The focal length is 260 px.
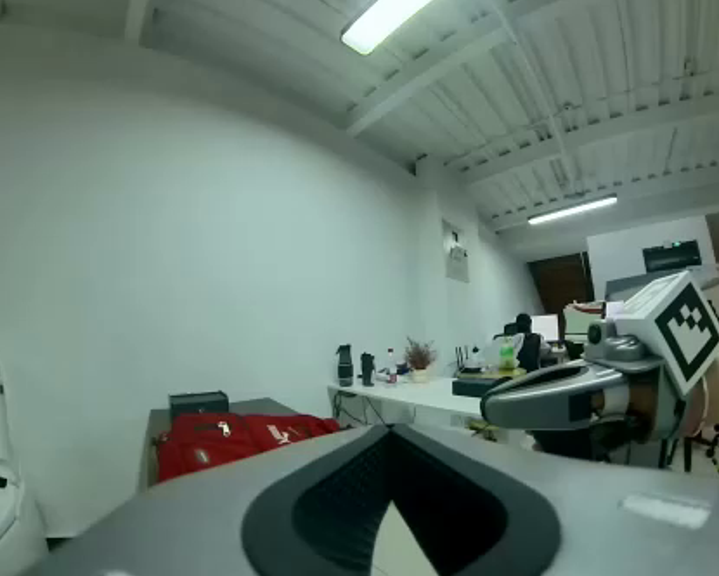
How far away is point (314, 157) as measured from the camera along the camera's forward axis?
1.804 metres

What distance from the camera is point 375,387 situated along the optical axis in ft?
4.641

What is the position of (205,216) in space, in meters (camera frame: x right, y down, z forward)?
(-0.810, -0.382, 1.264)

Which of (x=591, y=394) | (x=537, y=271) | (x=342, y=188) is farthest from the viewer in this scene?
(x=537, y=271)

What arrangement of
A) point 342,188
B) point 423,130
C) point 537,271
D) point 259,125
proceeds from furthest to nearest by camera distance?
1. point 537,271
2. point 423,130
3. point 342,188
4. point 259,125

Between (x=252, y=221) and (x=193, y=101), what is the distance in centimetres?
84.0

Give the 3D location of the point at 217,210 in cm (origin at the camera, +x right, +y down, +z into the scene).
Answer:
(-76.5, -41.9, 130.8)

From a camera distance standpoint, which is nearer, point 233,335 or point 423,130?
point 233,335

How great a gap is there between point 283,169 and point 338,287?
861 mm

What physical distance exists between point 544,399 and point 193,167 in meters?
1.670

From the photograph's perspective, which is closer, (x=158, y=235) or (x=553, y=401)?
(x=553, y=401)

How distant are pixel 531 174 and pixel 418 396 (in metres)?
3.135

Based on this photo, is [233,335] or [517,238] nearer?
[233,335]

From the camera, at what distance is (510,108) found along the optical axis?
6.074 ft

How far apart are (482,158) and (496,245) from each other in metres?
1.801

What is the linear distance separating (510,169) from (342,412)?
2861mm

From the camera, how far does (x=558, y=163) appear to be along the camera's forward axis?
2.482m

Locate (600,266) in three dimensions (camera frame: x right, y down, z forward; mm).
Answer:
(4510, -476, 3801)

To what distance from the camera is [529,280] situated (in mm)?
4945

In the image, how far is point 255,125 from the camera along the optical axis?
1520 millimetres

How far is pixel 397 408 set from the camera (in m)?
1.762

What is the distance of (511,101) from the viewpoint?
176.8cm

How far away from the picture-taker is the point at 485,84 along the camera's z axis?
1.647 metres
